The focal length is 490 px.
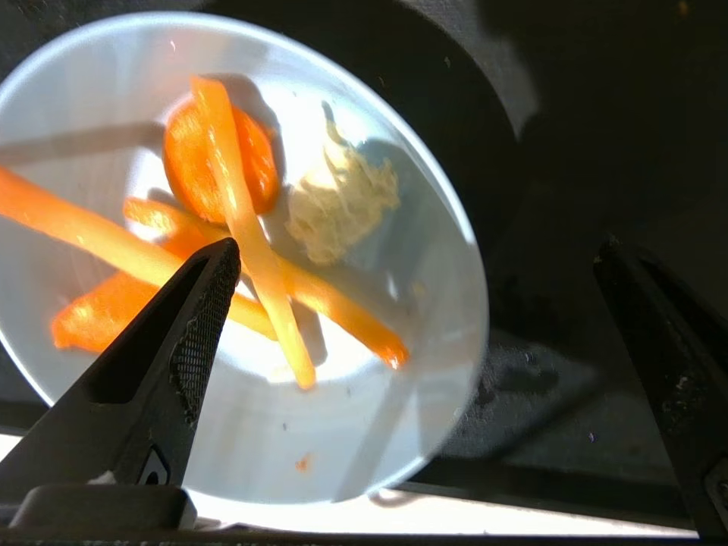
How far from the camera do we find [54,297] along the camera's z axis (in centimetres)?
12.5

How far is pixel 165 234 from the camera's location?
13.5 centimetres

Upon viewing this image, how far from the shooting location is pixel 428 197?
128 millimetres

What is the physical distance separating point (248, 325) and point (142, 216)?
4.1 cm

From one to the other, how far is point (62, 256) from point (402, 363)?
3.72 inches

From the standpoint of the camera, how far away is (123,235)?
0.12m

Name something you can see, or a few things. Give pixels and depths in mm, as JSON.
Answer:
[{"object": "scraps", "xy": [236, 221], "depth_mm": 129}, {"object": "dish", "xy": [350, 425], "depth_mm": 149}, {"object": "bare tray", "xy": [654, 114], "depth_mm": 116}]

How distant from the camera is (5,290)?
0.12m

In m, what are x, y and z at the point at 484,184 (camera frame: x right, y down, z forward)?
(0.033, -0.024, 0.131)

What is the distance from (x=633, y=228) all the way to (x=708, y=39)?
46 mm

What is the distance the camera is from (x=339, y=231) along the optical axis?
14.0cm

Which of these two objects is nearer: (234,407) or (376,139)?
(376,139)

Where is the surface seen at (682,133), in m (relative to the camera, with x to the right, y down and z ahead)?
(0.078, -0.034, 0.117)

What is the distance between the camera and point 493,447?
0.17 metres

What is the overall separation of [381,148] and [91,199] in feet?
0.25

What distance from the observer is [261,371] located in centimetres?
16.8

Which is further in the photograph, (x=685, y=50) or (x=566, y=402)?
(x=566, y=402)
